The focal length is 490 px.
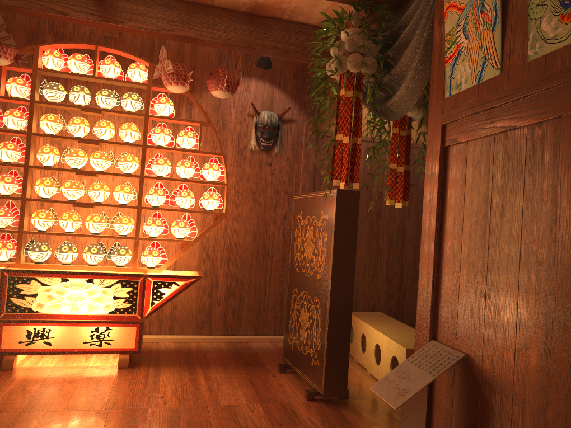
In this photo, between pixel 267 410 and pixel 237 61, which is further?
pixel 237 61

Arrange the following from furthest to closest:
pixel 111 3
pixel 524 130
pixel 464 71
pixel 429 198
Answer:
1. pixel 111 3
2. pixel 429 198
3. pixel 464 71
4. pixel 524 130

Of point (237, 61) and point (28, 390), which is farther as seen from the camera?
point (237, 61)

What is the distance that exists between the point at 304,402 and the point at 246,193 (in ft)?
6.70

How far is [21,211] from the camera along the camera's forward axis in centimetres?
343

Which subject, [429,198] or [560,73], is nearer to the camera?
[560,73]

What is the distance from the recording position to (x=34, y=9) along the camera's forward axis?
328 centimetres

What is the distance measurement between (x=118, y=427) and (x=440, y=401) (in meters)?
1.51

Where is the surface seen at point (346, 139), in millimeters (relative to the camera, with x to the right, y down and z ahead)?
(372, -451, 2978)

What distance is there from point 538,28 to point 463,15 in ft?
1.57

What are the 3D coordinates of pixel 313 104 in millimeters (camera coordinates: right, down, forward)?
(256, -1003, 4539)

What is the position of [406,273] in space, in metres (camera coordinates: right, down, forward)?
(1.17, 0.58, 4.75)

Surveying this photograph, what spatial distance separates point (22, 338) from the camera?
10.8ft

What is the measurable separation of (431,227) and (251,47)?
83.1 inches

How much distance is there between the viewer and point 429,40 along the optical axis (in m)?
2.46

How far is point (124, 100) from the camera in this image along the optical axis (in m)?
3.58

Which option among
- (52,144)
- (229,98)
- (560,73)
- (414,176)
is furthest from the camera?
(414,176)

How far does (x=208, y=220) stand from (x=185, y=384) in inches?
62.1

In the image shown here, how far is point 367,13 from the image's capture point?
118 inches

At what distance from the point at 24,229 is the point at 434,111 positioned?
2794 millimetres

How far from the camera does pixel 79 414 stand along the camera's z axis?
8.40 ft

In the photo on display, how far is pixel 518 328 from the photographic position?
5.29ft

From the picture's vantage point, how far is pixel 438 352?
2.00 metres
